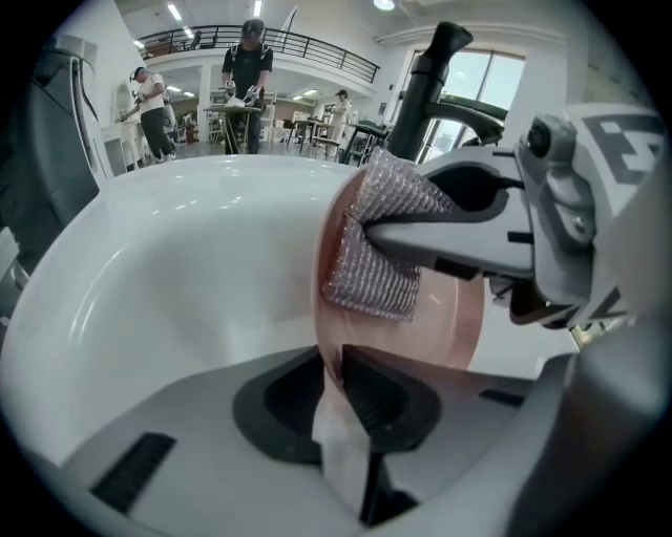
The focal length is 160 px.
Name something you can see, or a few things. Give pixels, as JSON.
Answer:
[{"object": "pink plate", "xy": [441, 326]}, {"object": "scrubber", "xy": [378, 263]}]

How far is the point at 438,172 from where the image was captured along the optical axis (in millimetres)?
78

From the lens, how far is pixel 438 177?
0.08 m
